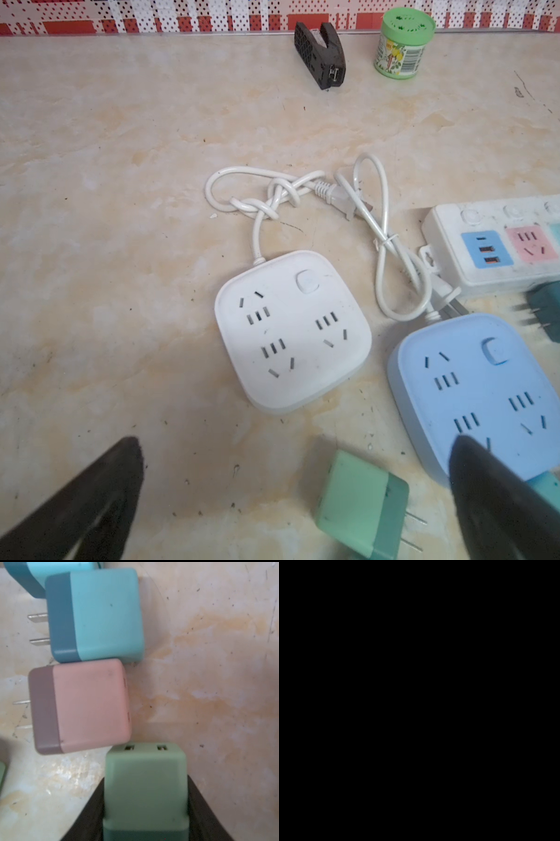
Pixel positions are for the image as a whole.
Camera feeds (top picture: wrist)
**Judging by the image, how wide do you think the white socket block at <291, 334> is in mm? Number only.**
97

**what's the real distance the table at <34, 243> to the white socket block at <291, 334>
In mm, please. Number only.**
244

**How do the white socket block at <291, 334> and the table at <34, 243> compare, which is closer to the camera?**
white socket block

